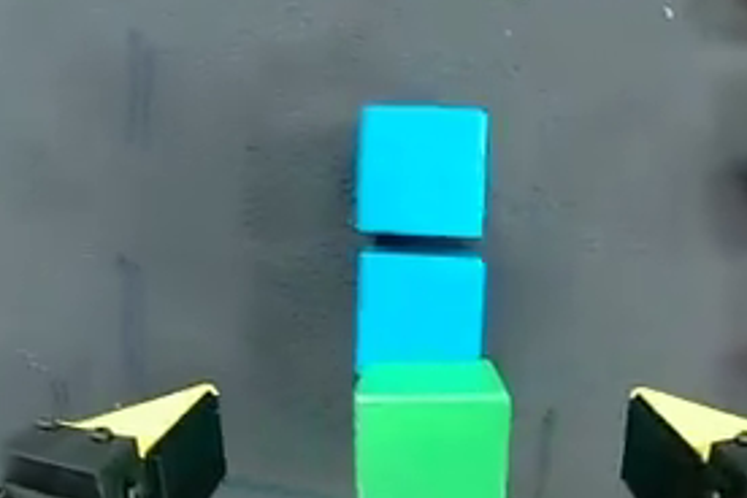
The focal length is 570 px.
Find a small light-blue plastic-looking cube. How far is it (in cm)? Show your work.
Position in the image: (423, 150)
Opposite edges: (420, 236), (425, 107)
Apparent size = √((425 - 420)² + (236 - 107)²) = 129 px
Actual size ≈ 3.1 cm
Distance = focal length × actual size / apparent size = 570 × 3.1 / 129 = 13.7 cm
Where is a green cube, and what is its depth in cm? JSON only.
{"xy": [428, 418], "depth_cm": 10.5}
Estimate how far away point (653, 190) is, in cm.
16.7
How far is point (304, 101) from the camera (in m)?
0.165
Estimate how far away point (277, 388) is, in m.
0.162
